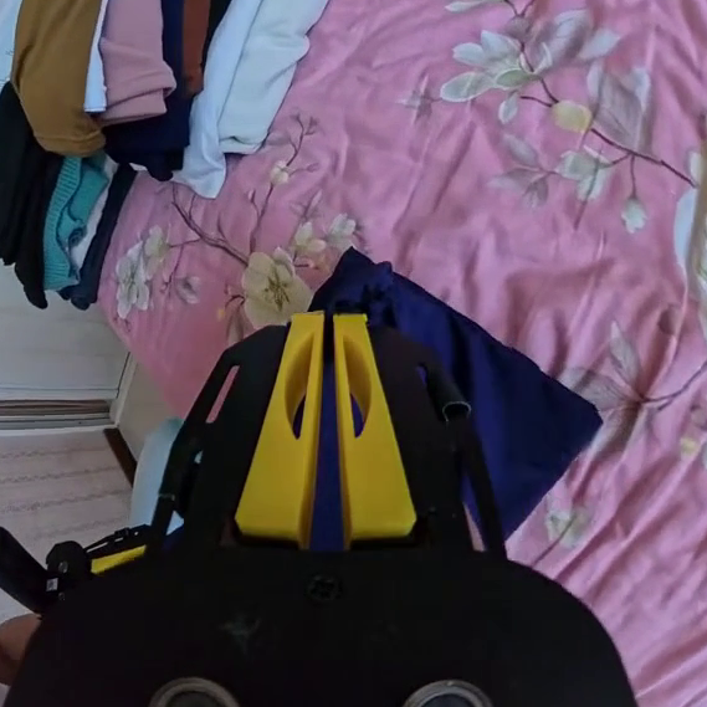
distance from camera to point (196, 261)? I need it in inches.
14.1
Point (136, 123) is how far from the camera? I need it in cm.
26.0
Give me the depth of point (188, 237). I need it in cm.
36.8
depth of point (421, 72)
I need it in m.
0.248
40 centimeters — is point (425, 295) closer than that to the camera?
Yes
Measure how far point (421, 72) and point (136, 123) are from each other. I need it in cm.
28.7
